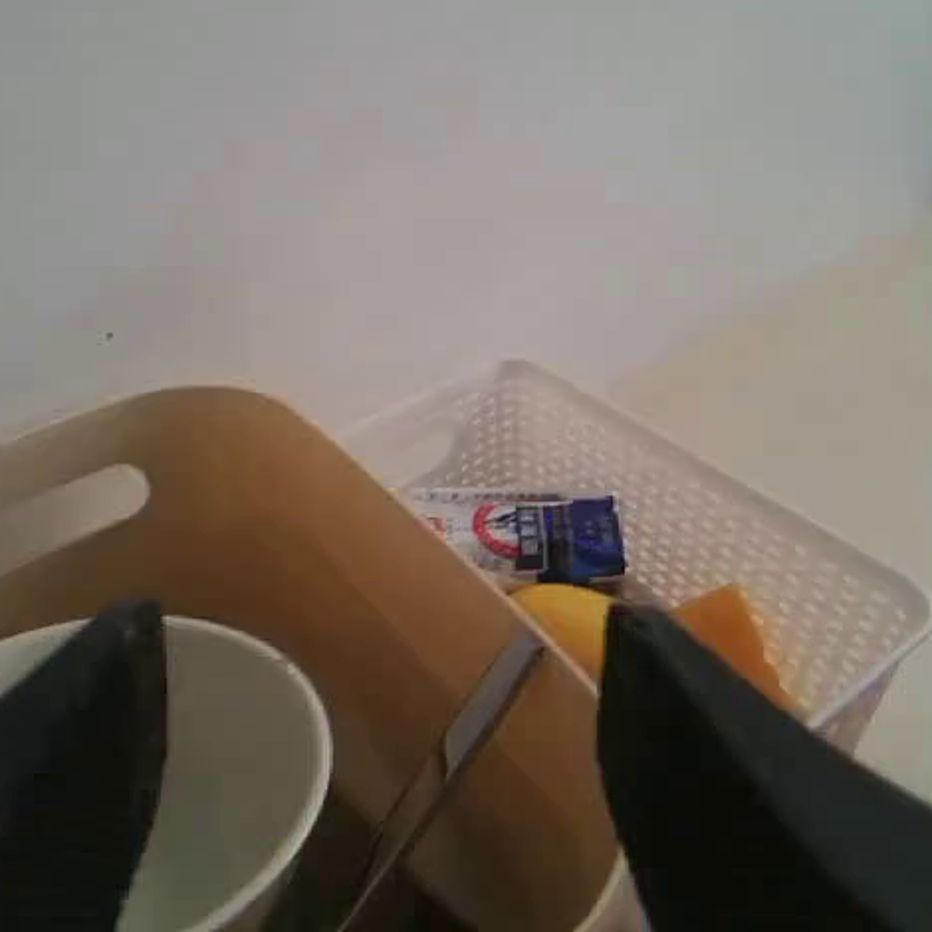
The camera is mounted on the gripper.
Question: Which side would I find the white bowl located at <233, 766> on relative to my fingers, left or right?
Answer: Confirmed: left.

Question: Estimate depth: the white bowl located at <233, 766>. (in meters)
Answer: Somewhere near 0.258 meters.

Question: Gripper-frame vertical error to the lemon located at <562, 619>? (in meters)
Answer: The up/down move of the end effector in its own frame that lines it up with the lemon located at <562, 619> is 0.133 meters down.

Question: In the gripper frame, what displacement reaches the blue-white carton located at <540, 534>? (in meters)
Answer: Move the gripper 0.068 meters right, 0.126 meters down and 0.276 meters forward.

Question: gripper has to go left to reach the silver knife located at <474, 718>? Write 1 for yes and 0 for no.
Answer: 0

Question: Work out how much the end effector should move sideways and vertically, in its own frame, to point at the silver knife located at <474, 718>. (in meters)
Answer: To center the silver knife located at <474, 718> on the tool axis, the gripper moves 0.025 meters right and 0.106 meters down.

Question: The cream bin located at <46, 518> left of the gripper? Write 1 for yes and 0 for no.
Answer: 1

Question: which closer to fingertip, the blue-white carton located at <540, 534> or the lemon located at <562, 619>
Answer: The lemon is the nearer one.

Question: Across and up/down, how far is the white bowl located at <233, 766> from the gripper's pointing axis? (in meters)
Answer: The alignment correction needed for the white bowl located at <233, 766> in the end effector's frame is 0.040 meters left and 0.106 meters down.

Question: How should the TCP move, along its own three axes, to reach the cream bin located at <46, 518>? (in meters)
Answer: The hand-frame displacement from the fingertips to the cream bin located at <46, 518> is 0.128 meters left, 0.097 meters down and 0.235 meters forward.

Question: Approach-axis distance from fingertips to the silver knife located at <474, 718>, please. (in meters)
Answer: It's 0.127 meters.

